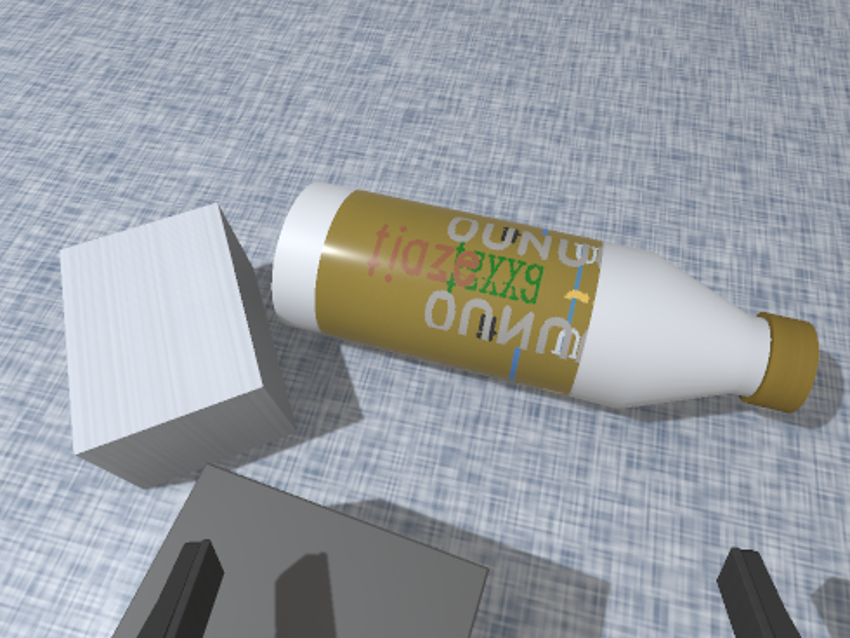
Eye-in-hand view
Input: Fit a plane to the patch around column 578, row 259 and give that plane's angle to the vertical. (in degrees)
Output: approx. 78°
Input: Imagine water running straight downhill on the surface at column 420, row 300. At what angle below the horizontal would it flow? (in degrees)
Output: approx. 43°
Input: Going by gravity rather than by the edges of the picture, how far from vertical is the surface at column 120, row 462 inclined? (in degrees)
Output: approx. 0°
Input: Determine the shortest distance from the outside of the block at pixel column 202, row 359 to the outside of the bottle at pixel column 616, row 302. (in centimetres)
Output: approx. 0.7 centimetres
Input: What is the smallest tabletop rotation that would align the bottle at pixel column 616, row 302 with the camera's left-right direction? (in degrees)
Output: approx. 17°
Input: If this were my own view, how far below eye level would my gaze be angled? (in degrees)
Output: approx. 63°
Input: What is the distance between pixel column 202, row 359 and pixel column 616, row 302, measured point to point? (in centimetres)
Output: approx. 12.4 centimetres
